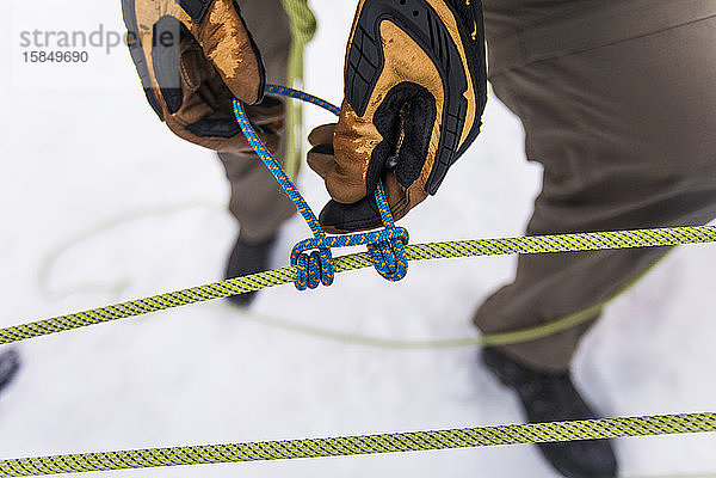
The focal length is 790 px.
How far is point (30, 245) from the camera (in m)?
1.656
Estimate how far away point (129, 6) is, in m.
1.051
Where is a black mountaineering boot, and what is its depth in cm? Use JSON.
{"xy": [248, 265], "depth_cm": 157.3}
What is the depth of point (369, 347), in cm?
143.2
